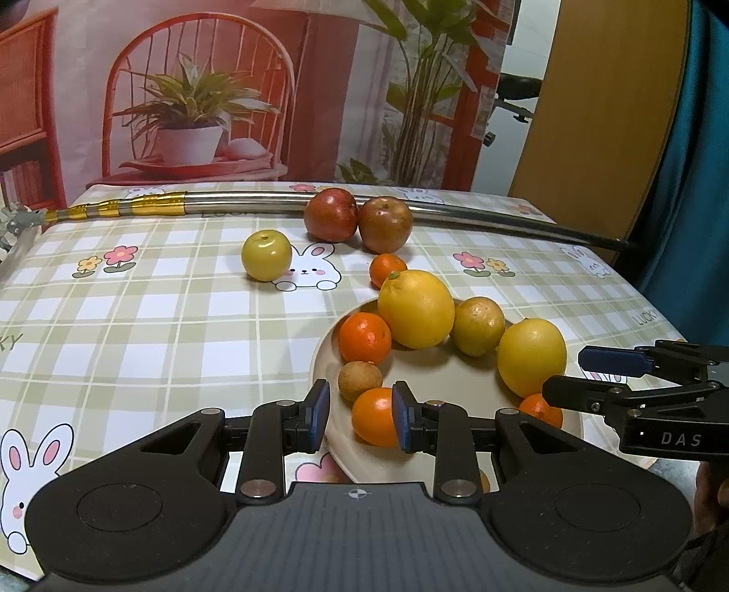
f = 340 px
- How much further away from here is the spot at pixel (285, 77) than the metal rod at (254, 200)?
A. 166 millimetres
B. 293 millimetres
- A. 166 millimetres
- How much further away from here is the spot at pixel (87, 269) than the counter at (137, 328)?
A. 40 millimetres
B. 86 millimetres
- A. 40 millimetres
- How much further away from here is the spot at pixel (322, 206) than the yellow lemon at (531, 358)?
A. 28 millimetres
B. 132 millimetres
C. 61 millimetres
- B. 132 millimetres
